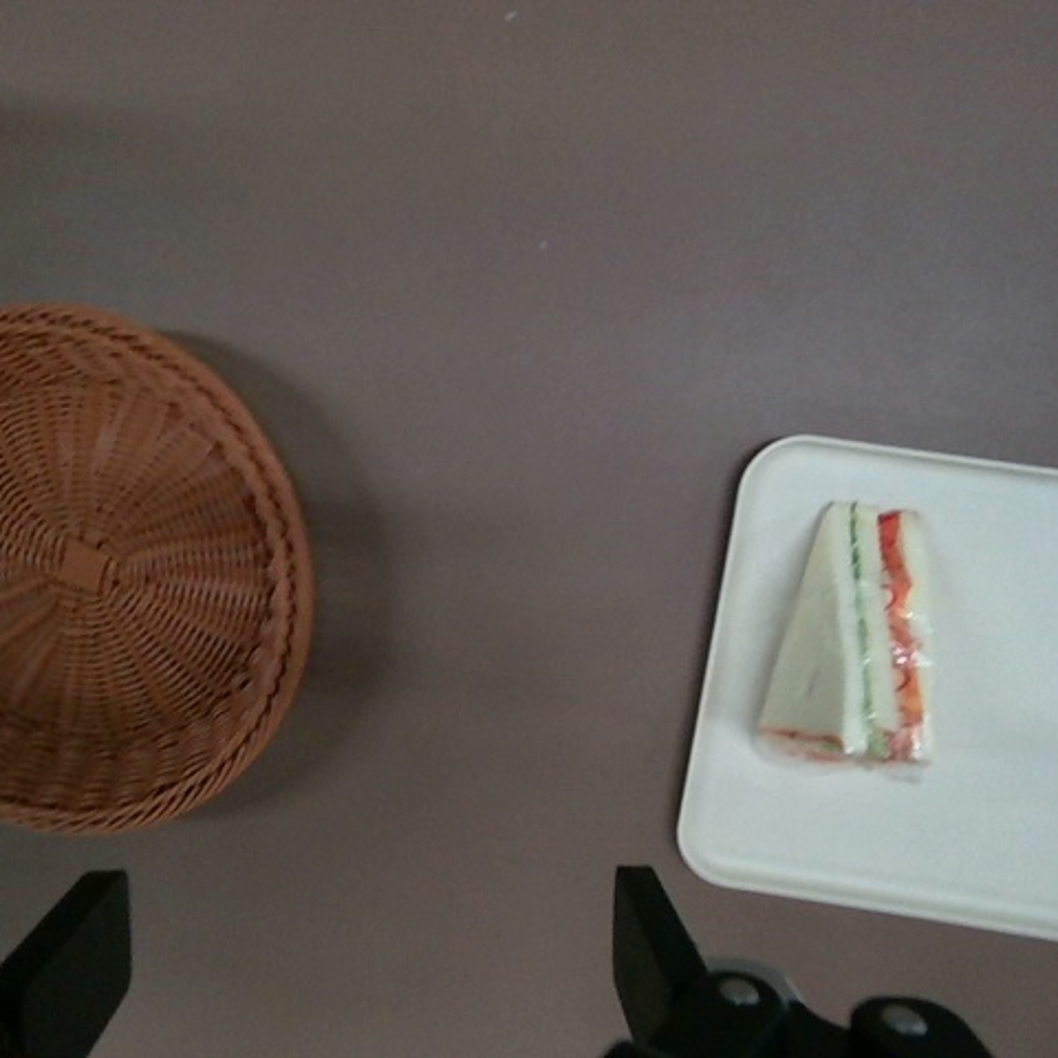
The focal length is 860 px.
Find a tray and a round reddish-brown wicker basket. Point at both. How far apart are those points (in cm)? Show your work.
Tray: at (1043, 827), depth ≈ 48.7 cm
Round reddish-brown wicker basket: at (58, 556), depth ≈ 50.2 cm
Offset in the image plane ≈ 59.3 cm
Depth offset = 50.2 - 48.7 = 1.5 cm
Total distance = √(offset in the image plane² + depth offset²) = √(59.3² + 1.5²) = 59.3 cm
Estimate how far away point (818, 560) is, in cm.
47.2
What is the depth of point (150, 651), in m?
0.50
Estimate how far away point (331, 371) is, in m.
0.49
